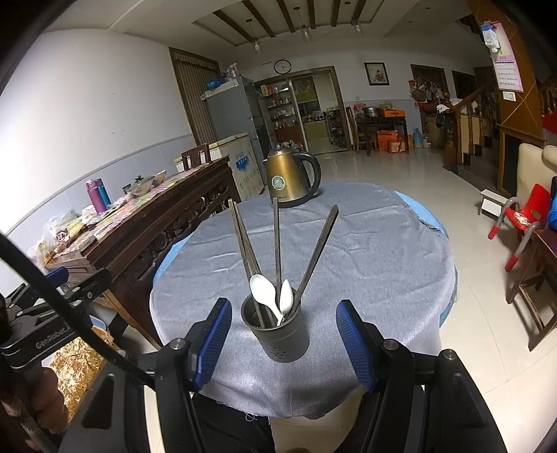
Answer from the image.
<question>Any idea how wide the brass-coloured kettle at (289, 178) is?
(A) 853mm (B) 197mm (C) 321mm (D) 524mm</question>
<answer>(B) 197mm</answer>
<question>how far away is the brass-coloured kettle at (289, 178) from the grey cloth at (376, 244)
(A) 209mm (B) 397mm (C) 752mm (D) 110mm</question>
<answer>(B) 397mm</answer>
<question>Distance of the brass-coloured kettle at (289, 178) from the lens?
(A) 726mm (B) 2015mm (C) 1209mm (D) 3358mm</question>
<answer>(A) 726mm</answer>
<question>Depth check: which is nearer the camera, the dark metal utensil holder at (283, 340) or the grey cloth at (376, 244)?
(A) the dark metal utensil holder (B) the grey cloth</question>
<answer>(A) the dark metal utensil holder</answer>
